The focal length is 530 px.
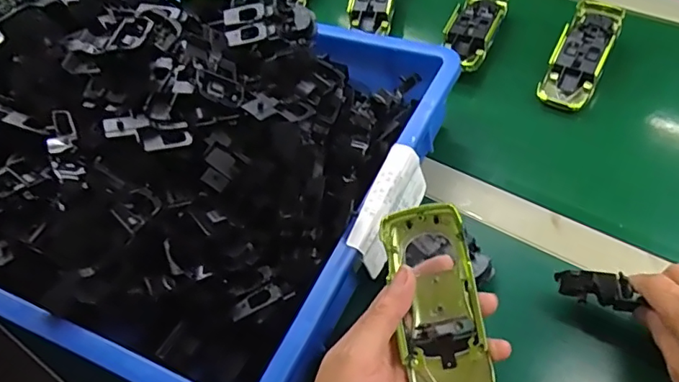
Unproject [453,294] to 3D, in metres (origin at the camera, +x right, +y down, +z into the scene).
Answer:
(0.077, 0.070, 0.346)

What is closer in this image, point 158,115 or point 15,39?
point 158,115

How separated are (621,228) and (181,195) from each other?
0.385m

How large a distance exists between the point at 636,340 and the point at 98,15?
0.553 metres

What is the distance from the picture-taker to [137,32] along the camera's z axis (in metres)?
0.472

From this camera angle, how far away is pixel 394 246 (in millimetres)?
346

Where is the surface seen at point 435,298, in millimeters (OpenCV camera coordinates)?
(64, 72, 346)

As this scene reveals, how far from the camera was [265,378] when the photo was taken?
1.135ft

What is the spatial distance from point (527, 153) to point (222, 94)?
0.965ft

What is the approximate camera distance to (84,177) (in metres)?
0.428

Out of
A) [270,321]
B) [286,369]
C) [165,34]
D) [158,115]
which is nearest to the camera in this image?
[286,369]

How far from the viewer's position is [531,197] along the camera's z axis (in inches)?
19.06

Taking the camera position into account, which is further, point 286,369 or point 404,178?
point 404,178

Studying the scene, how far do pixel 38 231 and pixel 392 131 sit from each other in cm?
28.3

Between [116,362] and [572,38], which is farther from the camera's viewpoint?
[572,38]

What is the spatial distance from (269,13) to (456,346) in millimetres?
356

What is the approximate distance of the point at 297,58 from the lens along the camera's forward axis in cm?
47.2

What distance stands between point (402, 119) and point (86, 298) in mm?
273

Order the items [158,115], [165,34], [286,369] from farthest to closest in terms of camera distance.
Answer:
[165,34], [158,115], [286,369]

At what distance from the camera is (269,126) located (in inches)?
17.67

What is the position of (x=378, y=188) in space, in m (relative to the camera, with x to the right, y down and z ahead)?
(0.032, -0.001, 0.420)

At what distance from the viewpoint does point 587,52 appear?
533 millimetres

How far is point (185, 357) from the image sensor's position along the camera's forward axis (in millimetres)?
441
